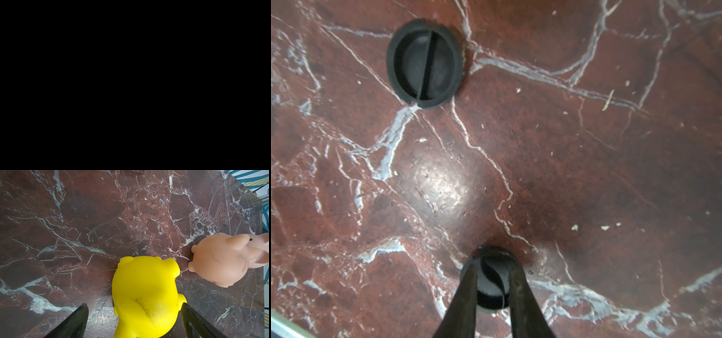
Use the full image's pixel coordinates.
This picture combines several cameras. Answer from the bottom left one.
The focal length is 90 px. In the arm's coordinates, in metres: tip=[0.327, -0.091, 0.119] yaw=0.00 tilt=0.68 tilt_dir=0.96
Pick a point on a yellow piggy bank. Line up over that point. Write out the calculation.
Yellow piggy bank: at (145, 286)
Going straight down, the gripper lands at: (124, 297)
Offset right in the picture ≈ 0.022 m
Offset up in the picture ≈ 0.014 m
Picture right, in the arm's axes = (cos(yaw), sin(yaw)) = (cos(0.00), sin(0.00)) = (1.000, 0.000)
Picture up, in the arm's axes = (-sin(yaw), cos(yaw)) = (0.000, 1.000)
Move = offset right * picture right + offset up * picture up = 0.022 * (1.000, 0.000) + 0.014 * (0.000, 1.000) = (0.022, 0.014) m
Target = tip + move = (0.327, -0.091) + (0.022, 0.014) = (0.349, -0.077) m
Length of the move = sqrt(0.022^2 + 0.014^2) = 0.026 m
Lined up already (within 0.02 m)? 0.026 >= 0.02, so no
